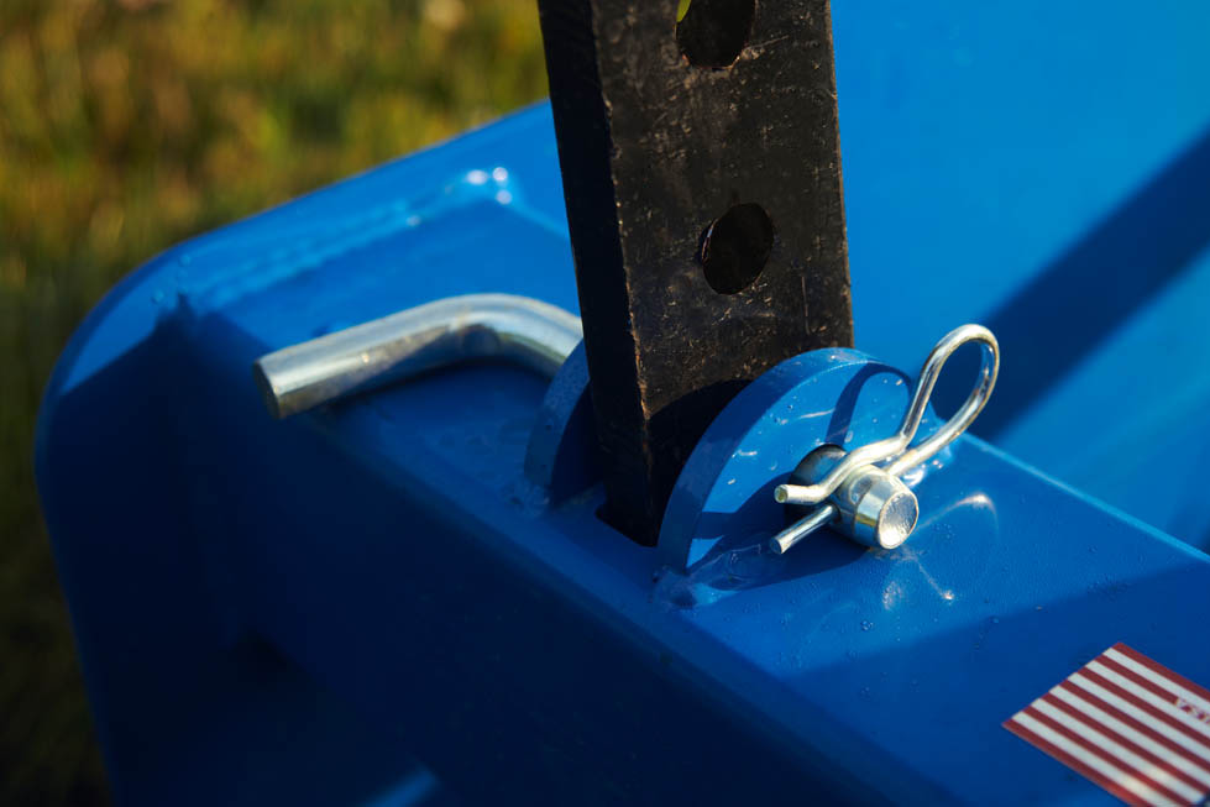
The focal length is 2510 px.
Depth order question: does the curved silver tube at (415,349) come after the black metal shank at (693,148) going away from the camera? yes
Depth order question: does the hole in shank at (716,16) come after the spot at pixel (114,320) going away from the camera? no
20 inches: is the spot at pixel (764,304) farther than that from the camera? yes
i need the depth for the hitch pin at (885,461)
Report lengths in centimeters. That's 70.5 centimeters.
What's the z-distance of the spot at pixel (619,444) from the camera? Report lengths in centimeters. Depth: 70.1 centimeters.
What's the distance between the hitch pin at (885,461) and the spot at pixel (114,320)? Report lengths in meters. About 0.287 meters.
